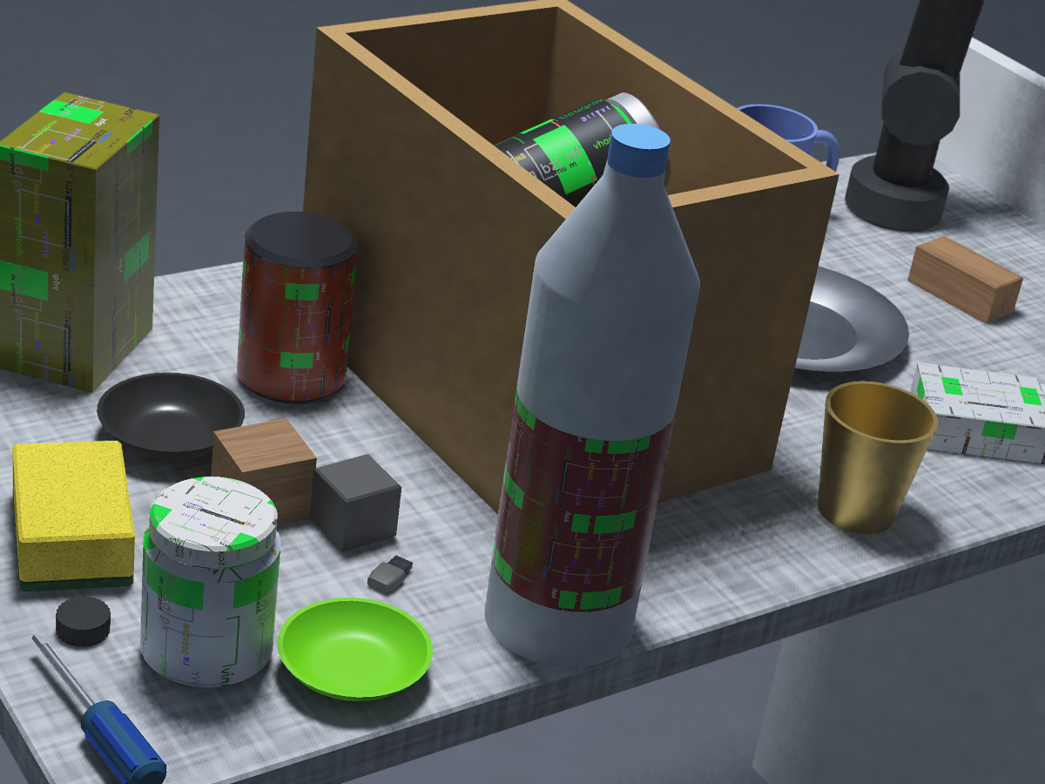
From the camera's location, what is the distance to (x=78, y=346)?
1.297 metres

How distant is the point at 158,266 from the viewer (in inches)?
120.01

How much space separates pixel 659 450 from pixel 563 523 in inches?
2.57

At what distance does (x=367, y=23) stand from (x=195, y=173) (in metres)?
2.050

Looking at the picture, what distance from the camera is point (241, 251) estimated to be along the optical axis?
10.249 feet

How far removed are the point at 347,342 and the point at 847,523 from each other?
351 millimetres

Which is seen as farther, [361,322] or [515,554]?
[361,322]

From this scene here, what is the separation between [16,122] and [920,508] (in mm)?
2438

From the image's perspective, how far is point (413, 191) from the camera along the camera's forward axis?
1258 mm

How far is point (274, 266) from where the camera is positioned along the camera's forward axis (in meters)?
1.276

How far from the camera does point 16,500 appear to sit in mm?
1144

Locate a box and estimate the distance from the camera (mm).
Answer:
(77,239), 1257 mm

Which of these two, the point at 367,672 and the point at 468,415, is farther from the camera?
the point at 468,415

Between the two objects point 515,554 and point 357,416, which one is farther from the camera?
point 357,416

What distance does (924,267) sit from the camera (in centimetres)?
158.3

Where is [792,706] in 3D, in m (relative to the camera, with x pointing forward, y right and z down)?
(2.162, 0.292, 0.341)

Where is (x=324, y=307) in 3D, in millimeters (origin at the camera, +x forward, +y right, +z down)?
(1296, -129, -55)

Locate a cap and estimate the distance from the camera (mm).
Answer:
[83, 621], 1096 mm

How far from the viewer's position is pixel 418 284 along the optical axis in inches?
50.26
